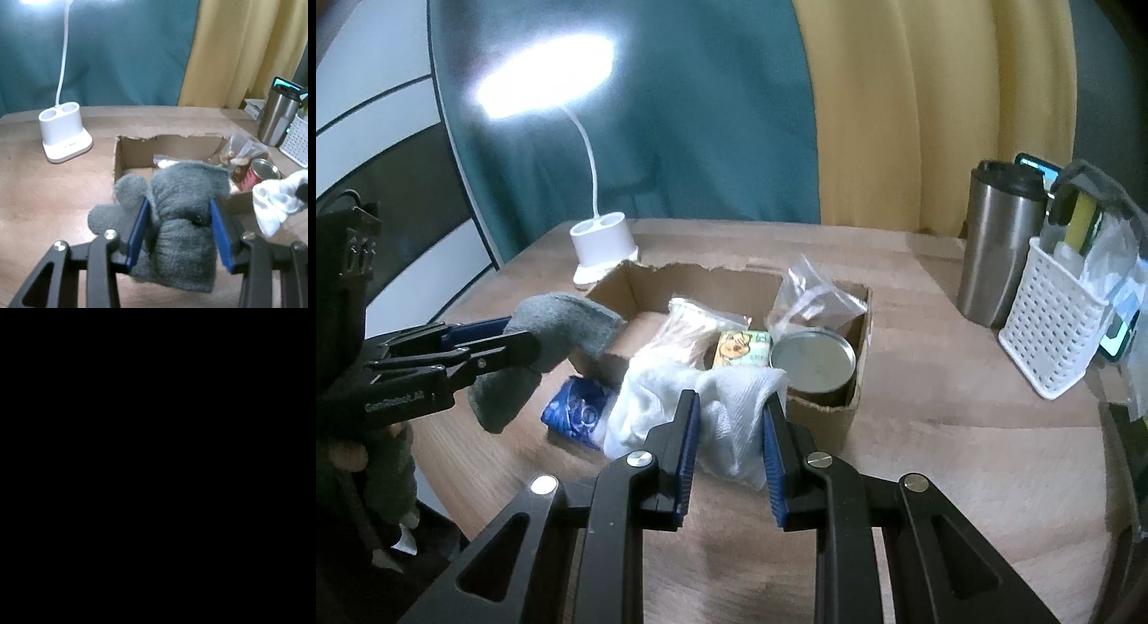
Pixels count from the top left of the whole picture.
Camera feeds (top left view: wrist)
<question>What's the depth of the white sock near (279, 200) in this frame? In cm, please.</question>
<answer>about 13.1 cm</answer>
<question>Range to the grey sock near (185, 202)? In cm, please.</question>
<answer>about 10.8 cm</answer>
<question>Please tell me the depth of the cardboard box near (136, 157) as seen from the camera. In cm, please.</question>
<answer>about 28.7 cm</answer>
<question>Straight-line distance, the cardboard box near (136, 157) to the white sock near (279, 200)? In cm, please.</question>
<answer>about 21.8 cm</answer>
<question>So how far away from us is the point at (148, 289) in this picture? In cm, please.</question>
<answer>about 15.8 cm</answer>
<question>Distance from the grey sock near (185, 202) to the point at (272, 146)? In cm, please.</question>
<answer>about 42.6 cm</answer>
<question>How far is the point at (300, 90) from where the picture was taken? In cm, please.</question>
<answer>about 32.7 cm</answer>
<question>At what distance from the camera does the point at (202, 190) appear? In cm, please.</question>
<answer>about 11.5 cm</answer>
